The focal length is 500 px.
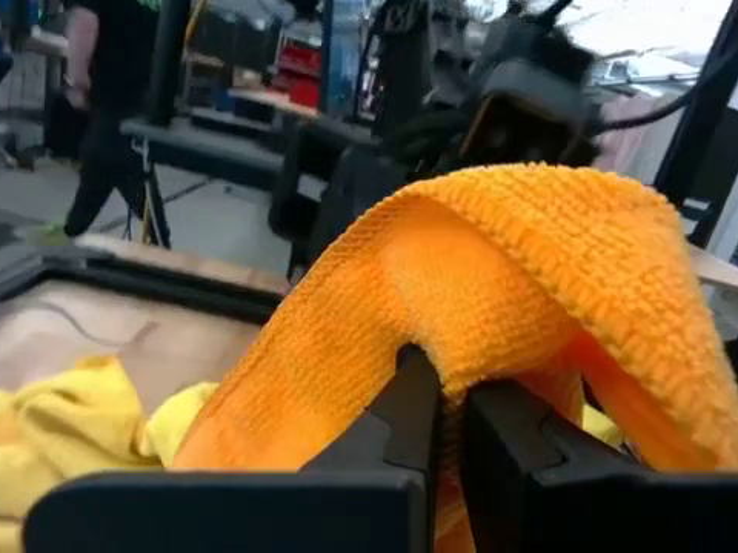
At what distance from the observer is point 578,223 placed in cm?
8.8

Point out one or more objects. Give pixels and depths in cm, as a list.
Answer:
- orange towel [432,332]: 9.5 cm

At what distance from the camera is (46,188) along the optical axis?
3.580m

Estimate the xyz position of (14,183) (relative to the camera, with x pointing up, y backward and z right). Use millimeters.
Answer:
(633, -3513, -2406)

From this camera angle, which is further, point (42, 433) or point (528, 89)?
point (42, 433)

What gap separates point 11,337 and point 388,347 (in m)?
0.540

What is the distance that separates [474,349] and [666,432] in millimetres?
35

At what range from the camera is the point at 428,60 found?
427 mm

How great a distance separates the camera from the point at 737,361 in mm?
680

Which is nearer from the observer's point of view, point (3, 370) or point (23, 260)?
point (3, 370)

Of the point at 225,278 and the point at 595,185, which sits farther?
the point at 225,278

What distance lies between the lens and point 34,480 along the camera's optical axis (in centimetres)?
28.5

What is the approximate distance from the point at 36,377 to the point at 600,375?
20.20 inches

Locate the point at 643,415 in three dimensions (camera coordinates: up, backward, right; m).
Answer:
(-0.024, -0.083, 0.048)

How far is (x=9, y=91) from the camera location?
13.443ft

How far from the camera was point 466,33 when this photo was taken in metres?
0.449

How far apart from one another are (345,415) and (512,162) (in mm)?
158

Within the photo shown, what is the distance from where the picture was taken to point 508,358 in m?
0.087
